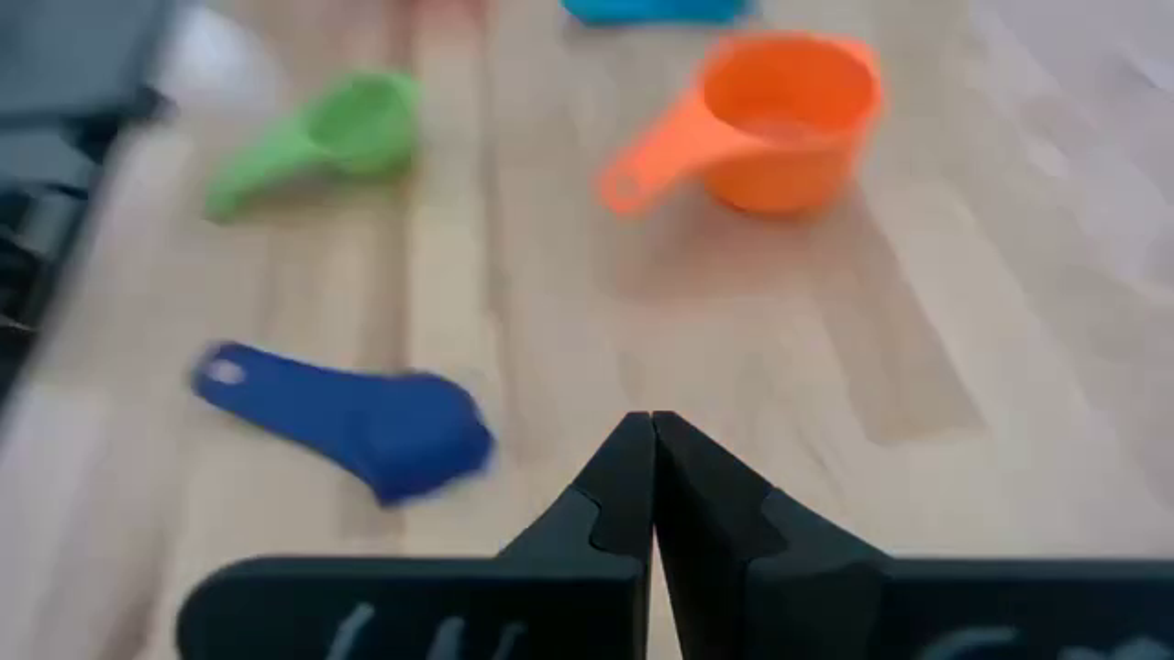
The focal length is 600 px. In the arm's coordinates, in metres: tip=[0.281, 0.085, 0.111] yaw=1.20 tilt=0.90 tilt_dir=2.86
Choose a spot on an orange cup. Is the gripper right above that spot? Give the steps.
Orange cup: pixel (760, 103)
Spot straight below the gripper: (657, 556)
Gap right in the image ~ 0.065 m
Gap up in the image ~ 0.212 m
Image right, in the arm's axes = (cos(yaw), sin(yaw)) = (cos(1.20), sin(1.20)) = (0.362, 0.932)
Image up, in the arm's axes = (-sin(yaw), cos(yaw)) = (-0.932, 0.362)
Move = gap right * image right + gap up * image up = 0.065 * (0.362, 0.932) + 0.212 * (-0.932, 0.362) = (-0.174, 0.137) m
Target = tip + move = (0.281, 0.085) + (-0.174, 0.137) = (0.107, 0.222) m
Distance to move = sqrt((-0.174)**2 + 0.137**2) = 0.221 m
Lined up (within 0.02 m)? 0.221 >= 0.02, so no
